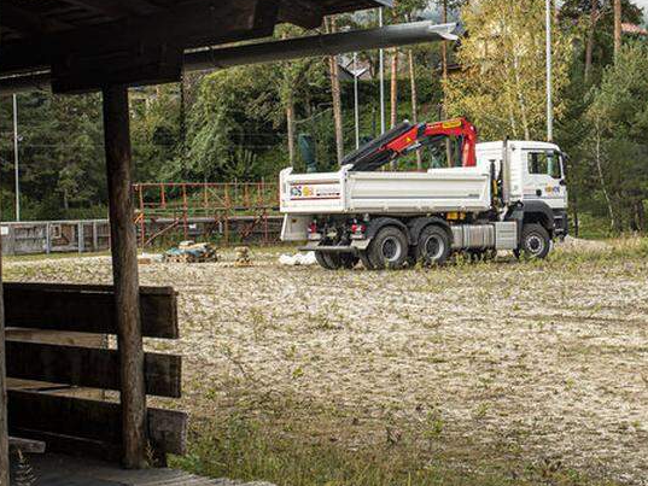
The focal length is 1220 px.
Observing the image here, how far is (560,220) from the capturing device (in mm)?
28773

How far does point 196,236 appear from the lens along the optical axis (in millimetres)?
42786

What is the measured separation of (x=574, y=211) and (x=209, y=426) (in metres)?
29.0

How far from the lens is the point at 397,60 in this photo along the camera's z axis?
65602 millimetres

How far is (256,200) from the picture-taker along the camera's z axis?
157ft

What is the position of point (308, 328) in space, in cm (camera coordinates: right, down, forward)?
(-19, 105, 1515)

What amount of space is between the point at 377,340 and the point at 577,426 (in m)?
5.20

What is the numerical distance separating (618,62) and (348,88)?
29683 mm

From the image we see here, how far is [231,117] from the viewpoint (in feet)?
204

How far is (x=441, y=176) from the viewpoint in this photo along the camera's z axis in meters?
26.4

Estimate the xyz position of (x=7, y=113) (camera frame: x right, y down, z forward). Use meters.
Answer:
(-15.03, -6.19, 59.40)

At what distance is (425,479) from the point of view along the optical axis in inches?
276

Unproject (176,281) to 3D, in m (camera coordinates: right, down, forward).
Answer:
(-2.90, 0.76, 24.63)

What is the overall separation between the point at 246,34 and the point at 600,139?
30.9 metres

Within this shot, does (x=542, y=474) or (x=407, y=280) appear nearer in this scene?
(x=542, y=474)

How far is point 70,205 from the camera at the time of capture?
58.9m

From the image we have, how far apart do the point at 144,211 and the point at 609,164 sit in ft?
52.4

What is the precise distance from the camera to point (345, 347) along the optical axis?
43.4ft

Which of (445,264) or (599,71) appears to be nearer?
(445,264)

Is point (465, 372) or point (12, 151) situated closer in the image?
point (465, 372)

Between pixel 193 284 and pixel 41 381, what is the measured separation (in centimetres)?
1601

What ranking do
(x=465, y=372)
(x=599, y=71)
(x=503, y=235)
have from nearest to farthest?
(x=465, y=372)
(x=503, y=235)
(x=599, y=71)

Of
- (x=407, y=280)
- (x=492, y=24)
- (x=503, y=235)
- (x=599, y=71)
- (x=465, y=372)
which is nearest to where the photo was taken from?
(x=465, y=372)
